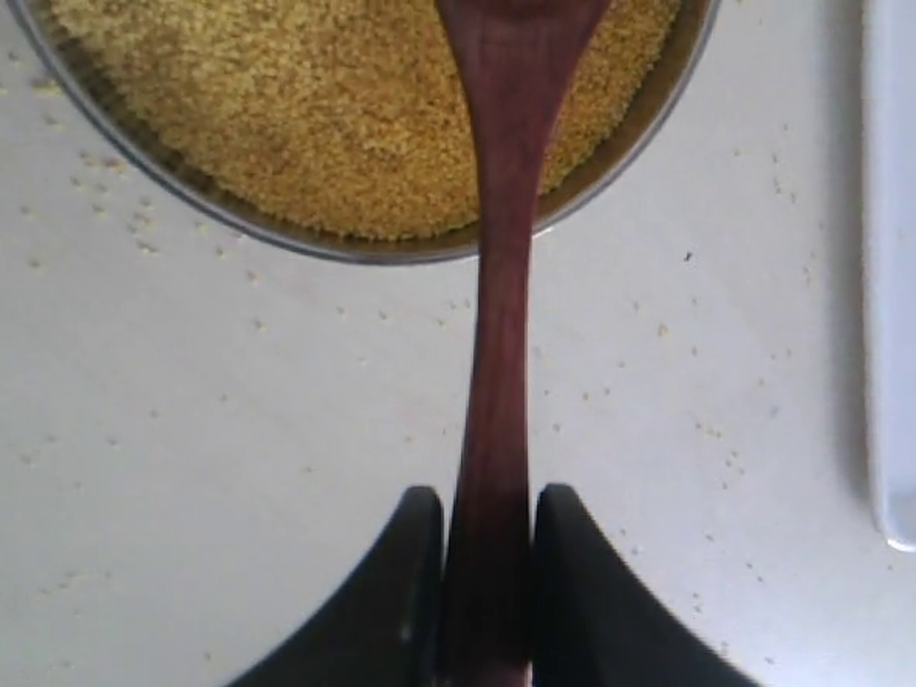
<question>How does the arm need to move the fingertips, in the gripper frame, to reach the wooden spoon?</question>
<answer>Right 4 mm, then up 73 mm, then forward 12 mm</answer>
<question>How much approach distance remains between the fingertips and the metal bowl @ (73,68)?</question>
<answer>40 mm</answer>
<question>Give the horizontal offset in the image from the fingertips to the metal bowl.</question>
<answer>Left 71 mm</answer>
<question>Operator here: in the gripper camera, should I jog up or down to aim at the metal bowl?</question>
<answer>Up</answer>
